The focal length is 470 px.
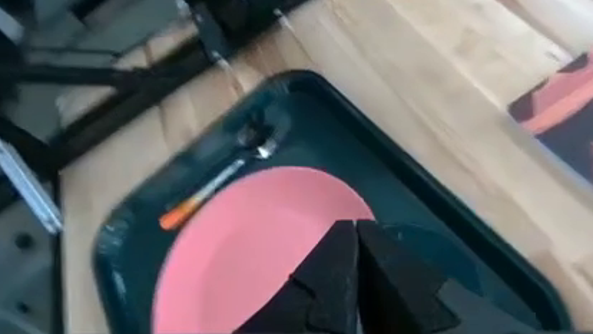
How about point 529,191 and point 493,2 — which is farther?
point 493,2

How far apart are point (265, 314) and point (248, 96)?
54.9cm

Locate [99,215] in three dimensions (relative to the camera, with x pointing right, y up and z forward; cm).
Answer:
(-26.5, -6.6, 63.7)

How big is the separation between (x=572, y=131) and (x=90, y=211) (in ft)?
1.94

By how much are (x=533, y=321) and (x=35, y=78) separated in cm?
63.7

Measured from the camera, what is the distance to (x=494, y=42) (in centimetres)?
49.1

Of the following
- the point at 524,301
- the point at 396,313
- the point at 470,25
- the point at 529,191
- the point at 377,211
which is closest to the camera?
the point at 396,313

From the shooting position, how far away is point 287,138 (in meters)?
0.55

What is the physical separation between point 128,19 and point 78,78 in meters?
0.28

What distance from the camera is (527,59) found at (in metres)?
0.46

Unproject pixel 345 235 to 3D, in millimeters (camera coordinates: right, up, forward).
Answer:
(10, -14, 93)

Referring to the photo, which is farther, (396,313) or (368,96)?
(368,96)

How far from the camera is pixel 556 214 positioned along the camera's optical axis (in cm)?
37.6

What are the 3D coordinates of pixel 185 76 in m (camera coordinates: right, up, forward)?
(-0.165, 0.135, 0.698)

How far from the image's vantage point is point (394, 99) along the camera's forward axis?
0.51 metres

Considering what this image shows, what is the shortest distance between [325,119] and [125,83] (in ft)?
1.03

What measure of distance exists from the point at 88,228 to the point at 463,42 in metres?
0.53

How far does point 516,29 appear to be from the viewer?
48.6 centimetres

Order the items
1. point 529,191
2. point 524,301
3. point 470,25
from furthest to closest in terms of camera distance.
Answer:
point 470,25 → point 529,191 → point 524,301

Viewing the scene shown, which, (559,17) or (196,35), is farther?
(196,35)

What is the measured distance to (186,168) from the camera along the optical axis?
0.58 metres

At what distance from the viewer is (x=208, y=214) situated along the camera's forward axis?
0.52 m

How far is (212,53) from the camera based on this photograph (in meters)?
0.68
